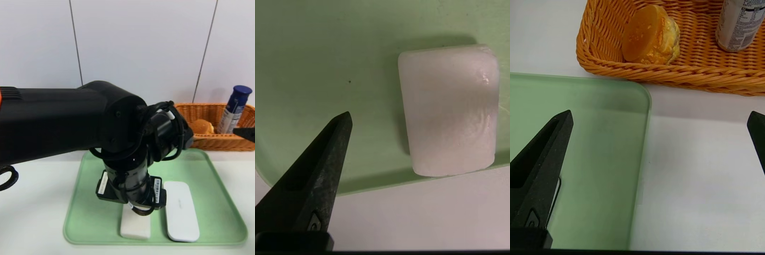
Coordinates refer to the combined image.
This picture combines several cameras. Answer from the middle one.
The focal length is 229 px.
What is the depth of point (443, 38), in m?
0.149
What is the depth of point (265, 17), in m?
0.141
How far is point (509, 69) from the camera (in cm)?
15.9
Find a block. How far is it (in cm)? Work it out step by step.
Location: (451, 110)
Endpoints: (405, 116), (498, 105)
Size in pixels = sqrt((498 - 405)**2 + (116 - 105)**2) = 94 px
Real size ~ 5.9 cm
Distance from the camera = focal length * real size / size in pixels = 229 * 5.9 / 94 = 14.4 cm
